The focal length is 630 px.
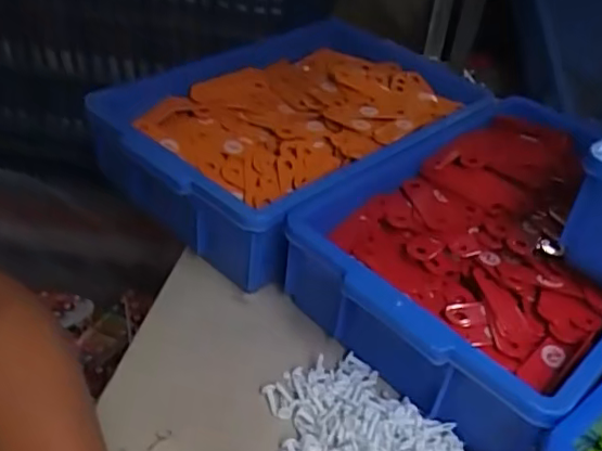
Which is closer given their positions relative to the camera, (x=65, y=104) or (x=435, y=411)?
(x=435, y=411)

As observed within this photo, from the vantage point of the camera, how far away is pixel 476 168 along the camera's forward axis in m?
0.574

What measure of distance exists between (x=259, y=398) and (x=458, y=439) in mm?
147

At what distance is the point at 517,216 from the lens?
54.0 cm

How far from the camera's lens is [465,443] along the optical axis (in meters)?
0.455

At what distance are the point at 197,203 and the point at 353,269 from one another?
0.464 ft

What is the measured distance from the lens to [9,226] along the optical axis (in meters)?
1.119

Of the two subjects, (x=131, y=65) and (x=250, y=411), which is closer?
(x=250, y=411)

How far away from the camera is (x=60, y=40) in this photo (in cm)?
105.9

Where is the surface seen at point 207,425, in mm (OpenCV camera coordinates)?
(-67, 145, 459)

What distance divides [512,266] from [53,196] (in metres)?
0.823

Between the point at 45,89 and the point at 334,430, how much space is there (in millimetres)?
919

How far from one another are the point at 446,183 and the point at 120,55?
66.3 cm

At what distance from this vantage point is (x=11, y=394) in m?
0.347

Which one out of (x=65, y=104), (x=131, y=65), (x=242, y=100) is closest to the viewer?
(x=242, y=100)

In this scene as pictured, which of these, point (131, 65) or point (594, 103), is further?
point (131, 65)

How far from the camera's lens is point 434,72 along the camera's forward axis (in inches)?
26.92

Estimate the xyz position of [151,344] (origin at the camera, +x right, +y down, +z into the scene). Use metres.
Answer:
(-0.119, 0.095, 0.504)

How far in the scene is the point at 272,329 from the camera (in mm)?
534

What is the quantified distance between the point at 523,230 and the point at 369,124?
0.180m

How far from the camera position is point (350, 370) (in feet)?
1.625

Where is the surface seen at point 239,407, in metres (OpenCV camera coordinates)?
(-0.046, 0.135, 0.472)

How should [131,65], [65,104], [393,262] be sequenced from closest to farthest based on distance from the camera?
[393,262] < [131,65] < [65,104]
